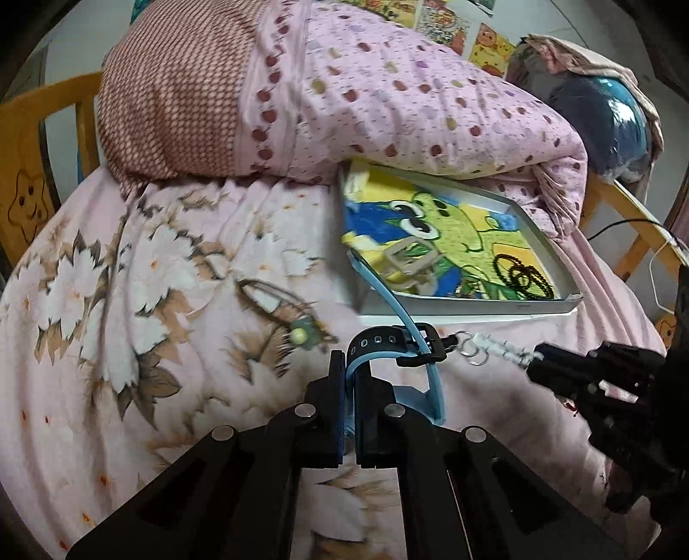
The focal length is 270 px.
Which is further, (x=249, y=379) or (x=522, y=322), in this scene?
(x=522, y=322)

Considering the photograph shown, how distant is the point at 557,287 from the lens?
0.327 meters

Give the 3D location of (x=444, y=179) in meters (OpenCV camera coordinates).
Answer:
(0.162, -0.183, 0.389)

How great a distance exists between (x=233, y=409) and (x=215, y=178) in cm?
31.5

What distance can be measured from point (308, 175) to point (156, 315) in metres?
0.262

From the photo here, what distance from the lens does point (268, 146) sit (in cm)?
26.9

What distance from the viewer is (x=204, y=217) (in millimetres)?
265

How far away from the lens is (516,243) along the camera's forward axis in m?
0.378

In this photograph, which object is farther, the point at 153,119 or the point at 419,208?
the point at 419,208

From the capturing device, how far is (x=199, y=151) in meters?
0.260

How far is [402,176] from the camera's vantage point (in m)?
0.381

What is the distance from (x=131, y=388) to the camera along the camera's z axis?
116 millimetres

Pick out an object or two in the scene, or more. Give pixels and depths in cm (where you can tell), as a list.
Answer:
- folded pink quilt (388,99): 25.6 cm
- wooden bed rail (52,108)
- cable (624,221)
- blue watch (379,340): 11.0 cm
- green-bead pendant (302,334): 19.9 cm

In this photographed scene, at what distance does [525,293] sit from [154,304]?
0.413m

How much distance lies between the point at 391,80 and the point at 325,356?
0.335 metres

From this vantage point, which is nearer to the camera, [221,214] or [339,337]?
[339,337]

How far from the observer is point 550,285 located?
0.322 meters

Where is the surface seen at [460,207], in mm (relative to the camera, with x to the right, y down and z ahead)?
(194, -140, 402)
